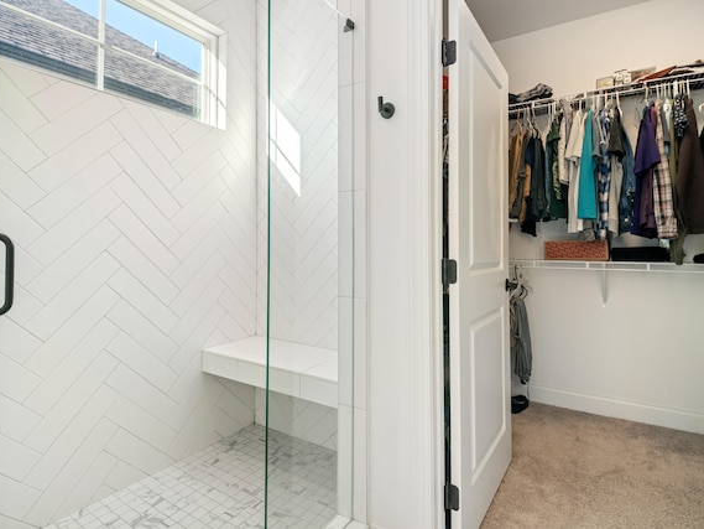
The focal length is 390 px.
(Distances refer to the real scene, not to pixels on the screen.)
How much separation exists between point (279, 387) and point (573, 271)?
7.87ft

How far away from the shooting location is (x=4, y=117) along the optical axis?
154 centimetres

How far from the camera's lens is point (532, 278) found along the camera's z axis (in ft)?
9.41

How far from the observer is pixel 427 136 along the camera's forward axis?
1.27 meters

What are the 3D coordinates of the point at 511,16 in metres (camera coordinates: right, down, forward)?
(1.07, -1.67, 2.63)

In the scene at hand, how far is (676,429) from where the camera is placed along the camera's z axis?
2.39 m

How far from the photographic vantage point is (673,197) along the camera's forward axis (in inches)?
82.6

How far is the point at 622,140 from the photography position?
2278mm

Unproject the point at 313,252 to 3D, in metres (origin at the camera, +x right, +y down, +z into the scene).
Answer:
(-0.12, -0.04, 1.25)

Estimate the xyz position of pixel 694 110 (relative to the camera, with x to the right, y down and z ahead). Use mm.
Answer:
(1978, -886, 2265)

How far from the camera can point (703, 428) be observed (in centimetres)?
233

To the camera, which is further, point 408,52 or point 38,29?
point 38,29

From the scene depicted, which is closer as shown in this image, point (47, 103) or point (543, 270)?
point (47, 103)

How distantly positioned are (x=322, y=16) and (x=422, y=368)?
3.95 feet

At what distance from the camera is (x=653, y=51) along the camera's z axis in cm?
244

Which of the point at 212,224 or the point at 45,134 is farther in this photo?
the point at 212,224

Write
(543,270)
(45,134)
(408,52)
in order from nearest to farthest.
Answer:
(408,52) < (45,134) < (543,270)

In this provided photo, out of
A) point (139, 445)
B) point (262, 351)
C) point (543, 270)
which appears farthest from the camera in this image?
point (543, 270)

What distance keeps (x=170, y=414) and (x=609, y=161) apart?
2.89m

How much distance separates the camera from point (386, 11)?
134 cm

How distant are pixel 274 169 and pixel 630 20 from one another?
9.05 feet

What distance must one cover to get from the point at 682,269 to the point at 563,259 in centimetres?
63

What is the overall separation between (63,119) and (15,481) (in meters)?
1.51
